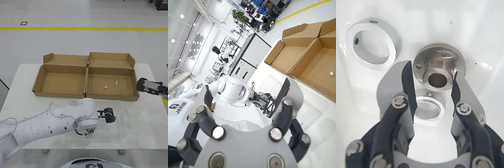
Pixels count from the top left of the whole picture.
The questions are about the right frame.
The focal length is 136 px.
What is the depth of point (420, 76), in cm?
14.3
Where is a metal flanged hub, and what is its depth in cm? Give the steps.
Position in the image: (438, 65)
Edge pixels: (421, 83), (455, 49)
Span in pixels = √((455 − 421)² + (83 − 49)²) = 48 px
Real span ≈ 4.8 cm
Distance from the camera = focal length × real span ÷ span in pixels = 136 × 4.8 ÷ 48 = 13.6 cm
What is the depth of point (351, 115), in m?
0.23
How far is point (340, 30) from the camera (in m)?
0.14
